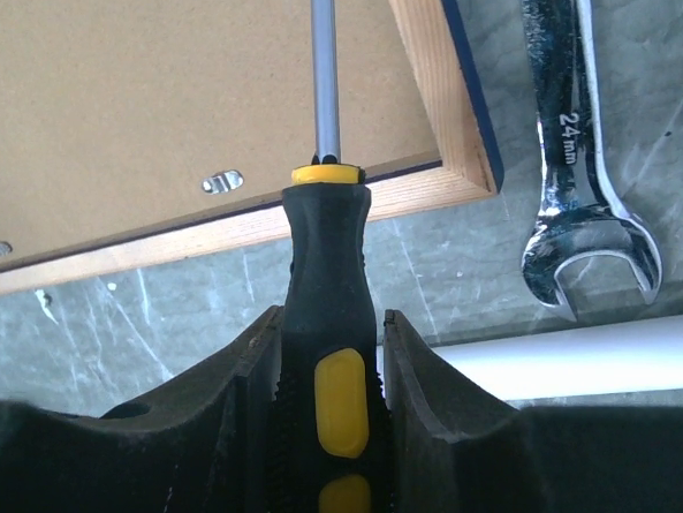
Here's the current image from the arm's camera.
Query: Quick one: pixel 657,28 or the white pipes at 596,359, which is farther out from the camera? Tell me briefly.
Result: Farther: the white pipes at 596,359
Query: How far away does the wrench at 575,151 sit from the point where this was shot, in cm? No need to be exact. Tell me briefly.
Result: 16cm from the camera.
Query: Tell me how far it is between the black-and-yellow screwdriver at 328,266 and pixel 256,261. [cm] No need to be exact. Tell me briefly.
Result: Looks like 14cm.
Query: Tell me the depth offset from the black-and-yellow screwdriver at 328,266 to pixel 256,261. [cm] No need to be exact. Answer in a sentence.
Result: It's 14cm farther away.
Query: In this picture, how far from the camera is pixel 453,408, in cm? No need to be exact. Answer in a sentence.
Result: That's 7cm.
